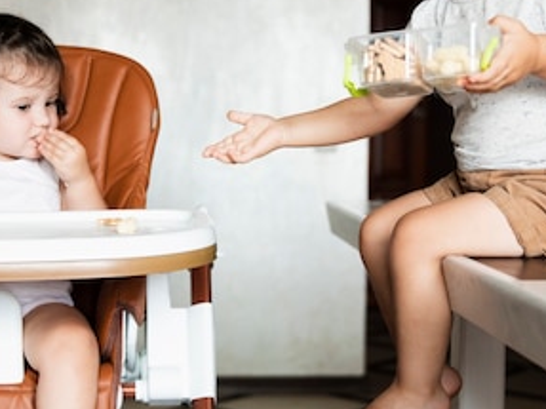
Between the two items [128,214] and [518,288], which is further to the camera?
[128,214]

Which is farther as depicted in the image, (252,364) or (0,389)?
(252,364)

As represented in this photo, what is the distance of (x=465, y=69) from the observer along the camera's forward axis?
114 centimetres

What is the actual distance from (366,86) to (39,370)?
2.11ft

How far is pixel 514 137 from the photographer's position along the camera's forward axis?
4.74 ft

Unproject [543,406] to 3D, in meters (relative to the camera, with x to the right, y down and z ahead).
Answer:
(0.86, 0.64, 3.85)

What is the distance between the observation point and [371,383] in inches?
164

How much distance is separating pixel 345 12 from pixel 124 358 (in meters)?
2.38

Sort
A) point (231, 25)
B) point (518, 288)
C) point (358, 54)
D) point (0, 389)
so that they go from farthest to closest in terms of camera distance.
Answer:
point (231, 25) > point (0, 389) > point (358, 54) > point (518, 288)

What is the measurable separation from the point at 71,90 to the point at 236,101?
1.95m

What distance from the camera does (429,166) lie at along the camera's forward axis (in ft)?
25.2

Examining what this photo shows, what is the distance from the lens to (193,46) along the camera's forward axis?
3.92m

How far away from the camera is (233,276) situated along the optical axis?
13.1 ft

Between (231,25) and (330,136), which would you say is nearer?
(330,136)

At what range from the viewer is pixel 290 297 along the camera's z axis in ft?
13.1

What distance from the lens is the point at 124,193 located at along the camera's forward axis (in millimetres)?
1952

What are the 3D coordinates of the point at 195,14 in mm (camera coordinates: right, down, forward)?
(-254, -619, 3921)

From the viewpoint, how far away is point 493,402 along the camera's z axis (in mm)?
1698

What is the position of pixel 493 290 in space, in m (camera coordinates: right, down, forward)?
(0.20, 0.08, 1.10)

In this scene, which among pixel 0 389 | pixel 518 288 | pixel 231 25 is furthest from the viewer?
pixel 231 25

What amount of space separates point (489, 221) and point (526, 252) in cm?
5

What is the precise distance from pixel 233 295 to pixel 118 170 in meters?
2.04

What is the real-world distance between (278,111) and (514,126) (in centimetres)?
253
